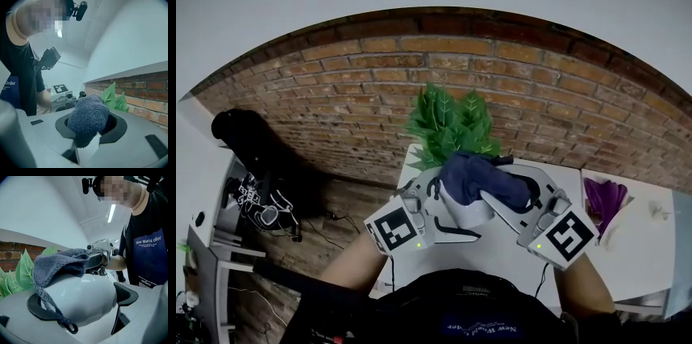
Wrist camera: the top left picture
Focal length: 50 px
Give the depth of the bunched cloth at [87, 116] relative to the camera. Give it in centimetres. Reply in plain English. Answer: Looking through the camera, the bunched cloth at [87, 116] is about 6.3 cm away.
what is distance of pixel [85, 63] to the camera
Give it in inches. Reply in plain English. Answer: Seen from the camera, pixel [85, 63] lies at a depth of 99.4 in.
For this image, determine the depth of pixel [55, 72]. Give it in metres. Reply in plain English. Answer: The z-distance from the camera to pixel [55, 72] is 2.391 m.
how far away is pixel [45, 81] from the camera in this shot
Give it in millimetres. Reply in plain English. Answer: Relative to the camera, pixel [45, 81] sits at a depth of 2323 mm.
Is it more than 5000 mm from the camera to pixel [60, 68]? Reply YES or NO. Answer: NO
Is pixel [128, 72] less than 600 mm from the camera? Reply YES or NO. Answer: YES
